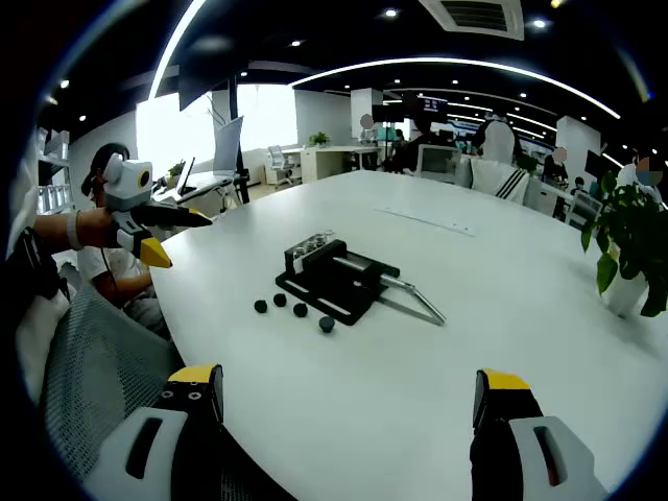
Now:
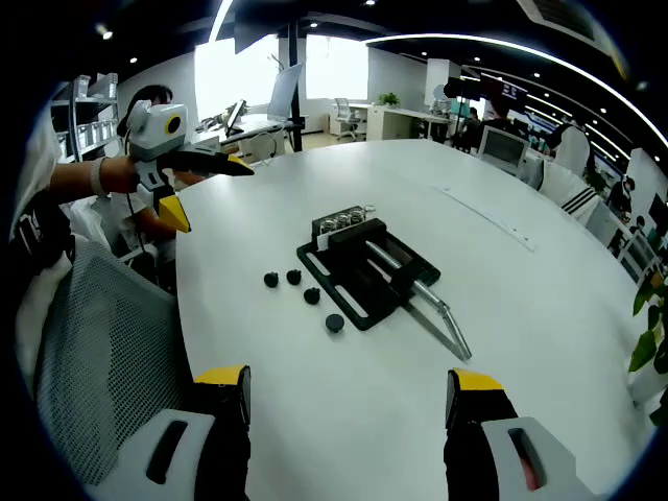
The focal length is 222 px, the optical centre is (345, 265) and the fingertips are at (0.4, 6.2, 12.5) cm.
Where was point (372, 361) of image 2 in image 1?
[366, 345]
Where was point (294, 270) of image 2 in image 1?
[279, 294]
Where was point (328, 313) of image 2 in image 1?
[318, 318]
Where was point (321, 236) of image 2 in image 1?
[296, 260]
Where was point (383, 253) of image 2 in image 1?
[349, 262]
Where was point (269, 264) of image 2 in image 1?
[255, 296]
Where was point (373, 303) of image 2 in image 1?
[351, 303]
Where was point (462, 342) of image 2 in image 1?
[436, 311]
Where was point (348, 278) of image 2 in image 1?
[324, 291]
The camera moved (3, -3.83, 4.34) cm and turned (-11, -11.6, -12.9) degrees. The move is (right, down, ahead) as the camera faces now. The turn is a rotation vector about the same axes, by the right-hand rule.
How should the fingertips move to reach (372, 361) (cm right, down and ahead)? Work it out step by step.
Match in image 1: (366, 345)
Lens distortion: small
With the camera's turn undone = (366, 345) rotated by (11, 11.6, 12.9) degrees = (397, 309)
Parallax in y = 309 − 361 = -52 px
Pixels from centre = 309 − 265 = 44 px
Depth = (focal length × move down − pixels from centre × move ahead) ÷ parallax = (222 × (-3.83) − 44 × 4.34) ÷ (-52) = (-850.26 − 190.96) ÷ (-52) = -1041.22 ÷ (-52) = 20.0 cm
Right of the camera ≈ 2.6 cm
Down from the camera ≈ 9.4 cm
From the fingertips = (right, down, depth) − fingertips = (2.6, 9.4, 20.0) − (0.4, 6.2, 12.5) = (2.2, 3.2, 7.5) cm
Is that point where the fingertips would close? no
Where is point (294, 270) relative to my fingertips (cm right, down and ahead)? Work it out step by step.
Match in image 1: (279, 294)
Lens distortion: too large to triangulate
Estimated depth ≈ 25.8 cm
Right of the camera = (x − centre x) × depth ÷ focal length = (294 − 345) × 25.8 ÷ 222 = -5.9 cm
Down from the camera = (y − centre y) × depth ÷ focal length = (270 − 265) × 25.8 ÷ 222 = 0.6 cm
From the fingertips = (right, down, depth) − fingertips = (-5.9, 0.6, 25.8) − (0.4, 6.2, 12.5) = (-6.3, -5.6, 13.3) cm
Is that point where the fingertips would close? no
